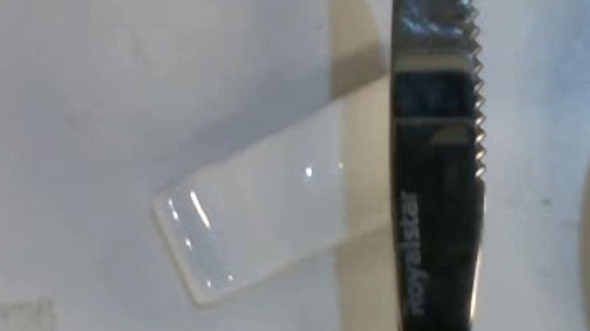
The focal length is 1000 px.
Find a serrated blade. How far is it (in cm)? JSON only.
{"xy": [438, 187], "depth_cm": 16.7}
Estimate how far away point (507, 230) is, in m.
0.24
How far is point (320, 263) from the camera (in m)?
0.25
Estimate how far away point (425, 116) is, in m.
0.17
